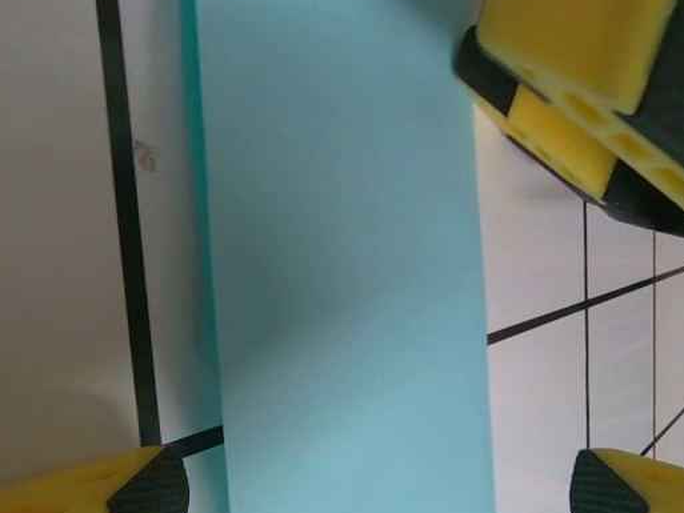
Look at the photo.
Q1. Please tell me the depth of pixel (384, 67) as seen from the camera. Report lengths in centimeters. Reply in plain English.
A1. I'd estimate 14.1 centimetres.

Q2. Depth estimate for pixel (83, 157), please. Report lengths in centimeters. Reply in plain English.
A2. Approximately 9.2 centimetres.

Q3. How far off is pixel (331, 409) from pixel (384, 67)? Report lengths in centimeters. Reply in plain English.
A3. It comes to 8.9 centimetres.

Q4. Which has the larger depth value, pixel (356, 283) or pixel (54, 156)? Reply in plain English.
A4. I think pixel (356, 283).

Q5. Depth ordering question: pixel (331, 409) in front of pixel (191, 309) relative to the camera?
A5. No

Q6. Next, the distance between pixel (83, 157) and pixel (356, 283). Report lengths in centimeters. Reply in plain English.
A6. I get 6.8 centimetres.

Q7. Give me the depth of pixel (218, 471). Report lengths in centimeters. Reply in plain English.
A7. About 10.8 centimetres from the camera.

